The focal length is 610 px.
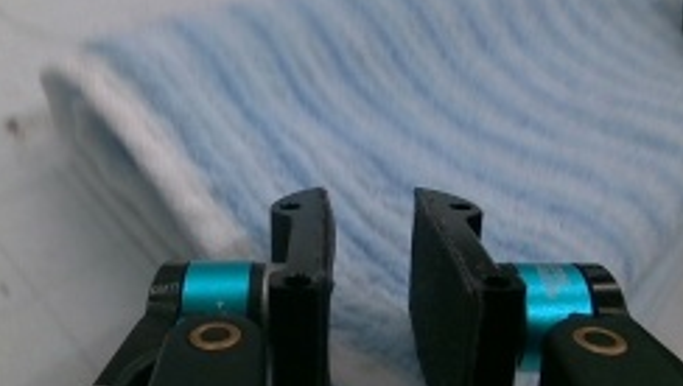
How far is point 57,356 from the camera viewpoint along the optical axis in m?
0.11

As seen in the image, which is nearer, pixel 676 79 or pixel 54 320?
pixel 54 320

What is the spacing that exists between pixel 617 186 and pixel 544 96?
4.2 centimetres

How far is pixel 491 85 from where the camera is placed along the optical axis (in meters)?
0.20

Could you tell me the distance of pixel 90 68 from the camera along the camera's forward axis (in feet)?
0.39

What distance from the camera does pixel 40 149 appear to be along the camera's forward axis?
0.453ft

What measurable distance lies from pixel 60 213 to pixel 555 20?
187 mm

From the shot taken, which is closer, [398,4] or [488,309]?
[488,309]

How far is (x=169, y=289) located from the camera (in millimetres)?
80

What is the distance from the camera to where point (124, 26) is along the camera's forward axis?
175 mm

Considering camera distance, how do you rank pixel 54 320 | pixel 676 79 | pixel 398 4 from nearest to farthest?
pixel 54 320 < pixel 398 4 < pixel 676 79

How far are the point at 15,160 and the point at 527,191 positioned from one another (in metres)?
0.13

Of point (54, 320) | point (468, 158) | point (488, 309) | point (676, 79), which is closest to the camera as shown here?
point (488, 309)

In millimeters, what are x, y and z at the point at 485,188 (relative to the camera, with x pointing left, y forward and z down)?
(-39, 169, -1)

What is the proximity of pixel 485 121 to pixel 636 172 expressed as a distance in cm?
4.6

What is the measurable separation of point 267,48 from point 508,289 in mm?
114

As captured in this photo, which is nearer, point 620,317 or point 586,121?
point 620,317

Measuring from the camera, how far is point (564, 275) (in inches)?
3.23

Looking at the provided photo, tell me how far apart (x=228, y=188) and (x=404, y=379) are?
0.06 metres

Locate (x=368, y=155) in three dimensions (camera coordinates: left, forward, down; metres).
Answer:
(-0.007, 0.165, -0.010)

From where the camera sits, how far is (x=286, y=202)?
0.321ft

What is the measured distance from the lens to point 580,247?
15.5 cm

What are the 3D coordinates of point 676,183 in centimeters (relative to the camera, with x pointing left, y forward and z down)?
(-9.8, 18.3, -0.3)
